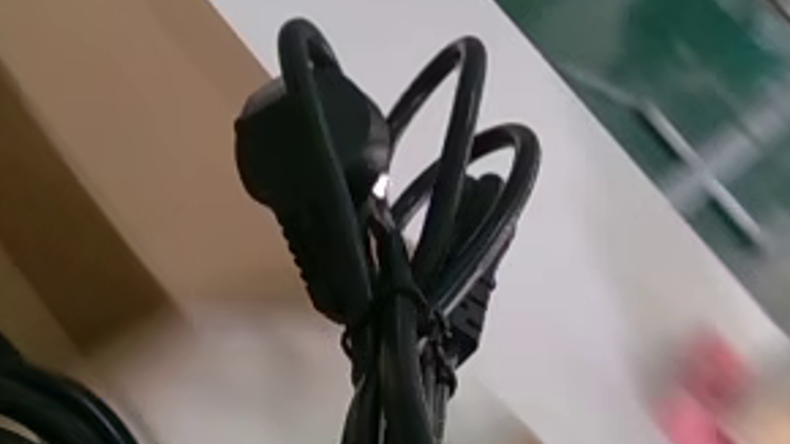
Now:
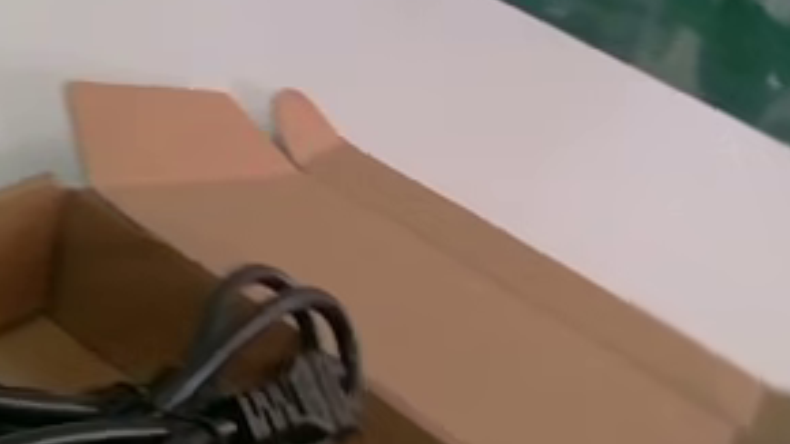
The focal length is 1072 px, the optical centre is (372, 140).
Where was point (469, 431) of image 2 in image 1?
[90, 161]
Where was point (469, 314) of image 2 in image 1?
[162, 93]
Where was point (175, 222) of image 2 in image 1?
out of view
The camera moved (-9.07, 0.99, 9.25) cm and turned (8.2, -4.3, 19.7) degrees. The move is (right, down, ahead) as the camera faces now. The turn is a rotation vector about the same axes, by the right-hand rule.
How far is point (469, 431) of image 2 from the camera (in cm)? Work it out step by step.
Match in image 1: (90, 161)
Lens distortion: small
Corrected for the turn = (90, 161) rotated by (-8.2, 4.3, -19.7) degrees = (218, 393)
Disparity in x = 218 - 469 = -251 px
Pixels from centre = 218 - 372 = -154 px
Depth = (focal length × move right - pixels from centre × move ahead) / disparity = (1072 × (-9.07) - (-154) × 9.25) / (-251) = (-9723.04 - (-1424.5)) / (-251) = -8298.54 / (-251) = 33.1 cm
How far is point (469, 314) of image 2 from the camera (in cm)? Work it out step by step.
Match in image 1: (162, 93)
Lens distortion: small
Corrected for the turn = (162, 93) rotated by (-8.2, 4.3, -19.7) degrees = (264, 303)
Disparity in x = 264 - 469 = -205 px
Pixels from centre = 264 - 372 = -108 px
Depth = (focal length × move right - pixels from centre × move ahead) / disparity = (1072 × (-9.07) - (-108) × 9.25) / (-205) = (-9723.04 - (-999)) / (-205) = -8724.04 / (-205) = 42.6 cm
